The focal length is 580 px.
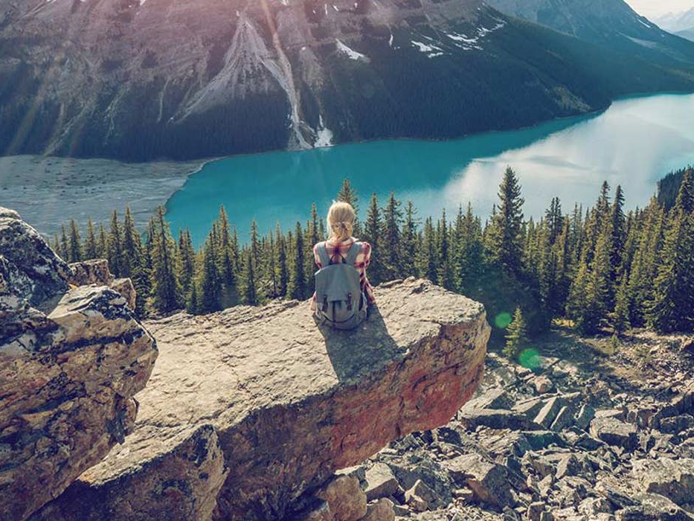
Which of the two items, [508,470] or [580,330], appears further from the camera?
[580,330]

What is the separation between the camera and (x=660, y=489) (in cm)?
2121

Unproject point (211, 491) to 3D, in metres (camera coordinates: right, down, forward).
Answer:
(-2.38, 4.05, 10.09)

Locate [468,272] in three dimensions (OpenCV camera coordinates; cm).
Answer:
(1195, 122, 5823)

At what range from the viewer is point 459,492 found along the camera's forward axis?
19.4 metres

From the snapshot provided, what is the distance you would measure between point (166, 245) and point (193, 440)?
5850 centimetres

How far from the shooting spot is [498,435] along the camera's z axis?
26239 millimetres

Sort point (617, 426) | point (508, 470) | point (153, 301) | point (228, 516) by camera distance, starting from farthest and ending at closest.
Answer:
point (153, 301) > point (617, 426) > point (508, 470) > point (228, 516)

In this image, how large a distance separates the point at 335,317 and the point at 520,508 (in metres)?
11.1

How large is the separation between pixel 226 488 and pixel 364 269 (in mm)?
5640

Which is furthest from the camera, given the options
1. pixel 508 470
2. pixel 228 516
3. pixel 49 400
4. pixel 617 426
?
pixel 617 426

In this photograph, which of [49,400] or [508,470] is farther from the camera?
[508,470]

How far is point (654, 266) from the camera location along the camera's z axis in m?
52.3

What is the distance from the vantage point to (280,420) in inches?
438

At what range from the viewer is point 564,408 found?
28.9m

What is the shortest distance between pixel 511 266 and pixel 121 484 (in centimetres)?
5449

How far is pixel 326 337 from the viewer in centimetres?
1308

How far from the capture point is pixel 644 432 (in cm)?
2839

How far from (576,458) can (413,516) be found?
9.54m

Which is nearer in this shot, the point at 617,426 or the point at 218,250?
the point at 617,426

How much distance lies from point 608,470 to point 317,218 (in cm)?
4523

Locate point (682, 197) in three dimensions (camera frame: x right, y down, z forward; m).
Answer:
(35.28, -6.62, 63.06)

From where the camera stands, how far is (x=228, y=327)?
47.9ft
